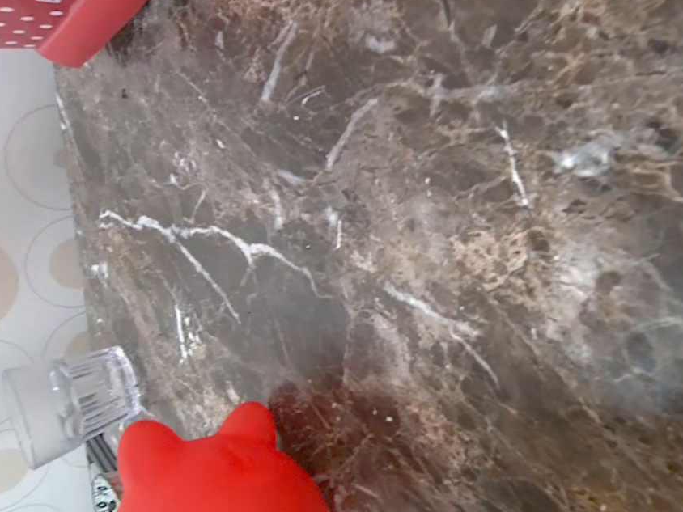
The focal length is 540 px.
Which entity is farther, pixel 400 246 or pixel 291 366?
pixel 291 366

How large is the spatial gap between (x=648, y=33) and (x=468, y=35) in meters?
0.06

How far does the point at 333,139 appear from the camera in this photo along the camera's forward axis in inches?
9.15

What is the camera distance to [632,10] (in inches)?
5.28

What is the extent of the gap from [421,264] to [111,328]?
1.362 feet

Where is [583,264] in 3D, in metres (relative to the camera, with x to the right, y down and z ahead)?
(0.072, 0.002, 0.157)

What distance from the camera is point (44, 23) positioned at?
1.099 feet

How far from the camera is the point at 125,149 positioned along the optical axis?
41.2 centimetres

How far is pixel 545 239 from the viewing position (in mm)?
164

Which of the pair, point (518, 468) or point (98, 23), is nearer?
point (518, 468)

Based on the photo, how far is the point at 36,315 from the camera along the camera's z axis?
635 mm

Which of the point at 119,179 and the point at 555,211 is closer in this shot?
the point at 555,211

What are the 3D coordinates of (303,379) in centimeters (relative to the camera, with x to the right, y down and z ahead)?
(-1.9, 6.1, 28.9)

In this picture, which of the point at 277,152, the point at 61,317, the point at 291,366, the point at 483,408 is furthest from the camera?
the point at 61,317

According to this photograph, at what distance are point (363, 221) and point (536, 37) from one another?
0.321ft

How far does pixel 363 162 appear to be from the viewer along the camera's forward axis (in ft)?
0.72

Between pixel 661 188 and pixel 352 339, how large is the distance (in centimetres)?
14.7

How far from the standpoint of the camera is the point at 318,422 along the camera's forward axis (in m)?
0.28

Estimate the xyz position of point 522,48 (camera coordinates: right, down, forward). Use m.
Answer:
(0.054, -0.057, 0.159)

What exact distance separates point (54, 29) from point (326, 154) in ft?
0.71

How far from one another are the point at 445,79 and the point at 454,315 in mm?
78

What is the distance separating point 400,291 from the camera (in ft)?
0.72

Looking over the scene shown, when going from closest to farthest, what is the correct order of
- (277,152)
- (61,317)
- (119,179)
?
(277,152) → (119,179) → (61,317)
